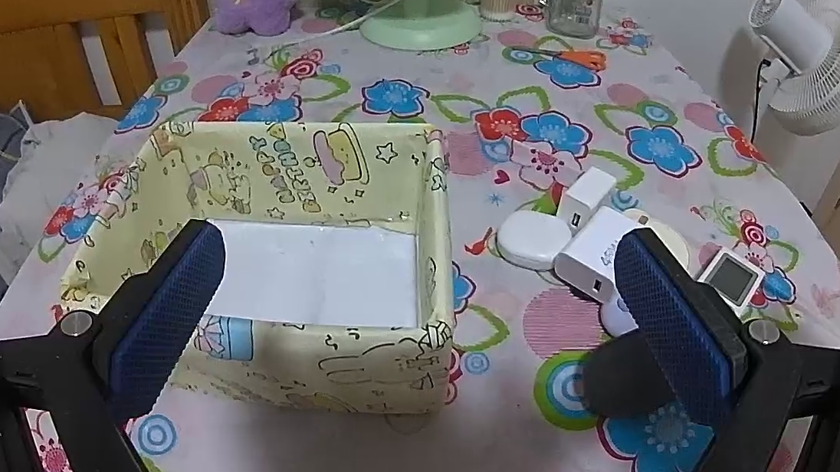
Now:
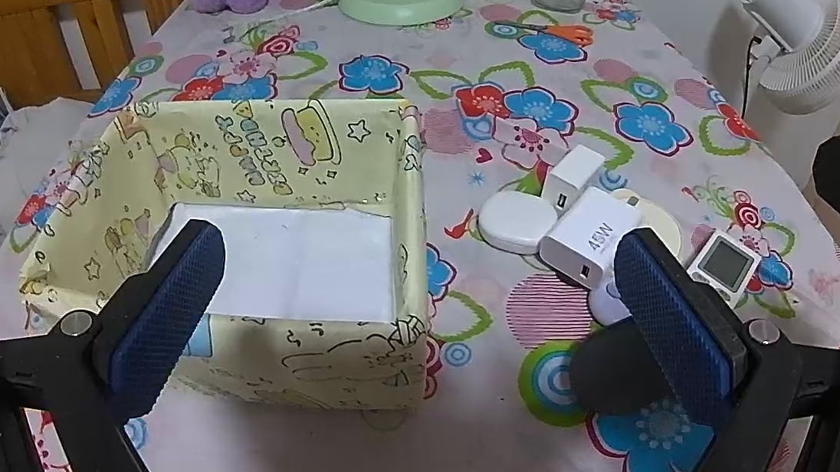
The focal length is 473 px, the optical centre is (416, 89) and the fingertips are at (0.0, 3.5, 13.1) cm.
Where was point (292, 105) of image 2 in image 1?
[323, 127]
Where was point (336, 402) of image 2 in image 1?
[363, 406]
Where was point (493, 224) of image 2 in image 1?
[511, 241]
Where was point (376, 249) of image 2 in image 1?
[400, 264]
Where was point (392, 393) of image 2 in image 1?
[417, 397]
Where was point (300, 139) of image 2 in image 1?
[330, 160]
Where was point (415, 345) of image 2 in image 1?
[443, 349]
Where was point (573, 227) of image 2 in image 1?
[586, 244]
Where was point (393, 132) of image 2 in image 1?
[418, 155]
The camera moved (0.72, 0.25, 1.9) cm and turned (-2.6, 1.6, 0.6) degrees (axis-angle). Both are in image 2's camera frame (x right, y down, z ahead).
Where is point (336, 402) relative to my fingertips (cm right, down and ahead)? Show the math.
In image 1: (363, 406)
Lens distortion: too large to triangulate
Depth by eye ≈ 18.7 cm
Right of the camera ≈ -3.8 cm
Down from the camera ≈ 14.9 cm
Offset = (right, down, depth) - fingertips = (-3.8, 14.9, 18.7) - (0.0, 3.5, 13.1) = (-3.8, 11.4, 5.6) cm
Between the fingers? no
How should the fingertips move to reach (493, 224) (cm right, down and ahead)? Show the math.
In image 1: (511, 241)
Lens distortion: small
Without the rotation = (511, 241) rotated by (2.6, -1.6, -0.6) degrees = (498, 216)
Shift in y = 216 - 224 = -8 px, too small to triangulate
Depth by eye ≈ 30.2 cm
Right of the camera ≈ 5.1 cm
Down from the camera ≈ 8.9 cm
Offset = (right, down, depth) - fingertips = (5.1, 8.9, 30.2) - (0.0, 3.5, 13.1) = (5.1, 5.4, 17.1) cm
Between the fingers? no
